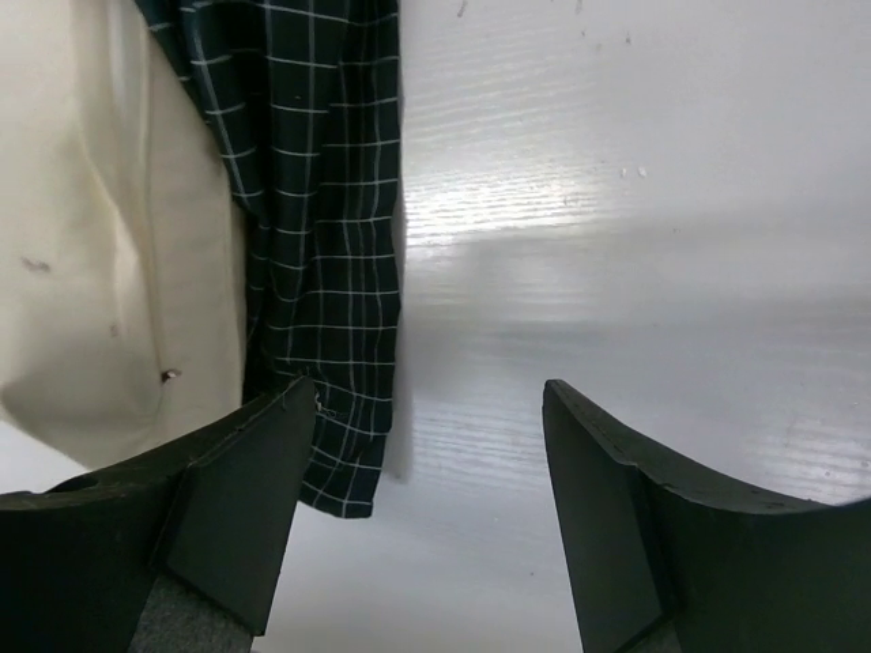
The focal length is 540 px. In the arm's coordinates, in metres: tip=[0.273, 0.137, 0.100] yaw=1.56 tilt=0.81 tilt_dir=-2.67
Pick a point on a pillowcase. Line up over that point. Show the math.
Pillowcase: pixel (204, 299)
Where the gripper would land: (524, 337)
Gap right in the image ≈ -0.119 m
Gap up in the image ≈ 0.016 m
Image right, in the arm's axes = (cos(yaw), sin(yaw)) = (cos(1.56), sin(1.56)) = (0.011, 1.000)
Image up, in the arm's axes = (-sin(yaw), cos(yaw)) = (-1.000, 0.011)
Move = gap right · image right + gap up · image up = -0.119 · (0.011, 1.000) + 0.016 · (-1.000, 0.011) = (-0.017, -0.119) m
Target = tip + move = (0.273, 0.137) + (-0.017, -0.119) = (0.256, 0.018) m
Distance to move = √((-0.017)² + (-0.119)²) = 0.120 m
Lined up before moving (within 0.02 m)? 0.120 ≥ 0.02, so no
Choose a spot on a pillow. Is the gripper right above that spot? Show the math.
Pillow: pixel (97, 233)
Where the gripper would land: (524, 337)
Gap right in the image ≈ -0.135 m
Gap up in the image ≈ 0.043 m
Image right, in the arm's axes = (cos(yaw), sin(yaw)) = (cos(1.56), sin(1.56)) = (0.011, 1.000)
Image up, in the arm's axes = (-sin(yaw), cos(yaw)) = (-1.000, 0.011)
Move = gap right · image right + gap up · image up = -0.135 · (0.011, 1.000) + 0.043 · (-1.000, 0.011) = (-0.044, -0.135) m
Target = tip + move = (0.273, 0.137) + (-0.044, -0.135) = (0.229, 0.002) m
Distance to move = √((-0.044)² + (-0.135)²) = 0.142 m
Lined up (within 0.02 m)? 0.142 ≥ 0.02, so no
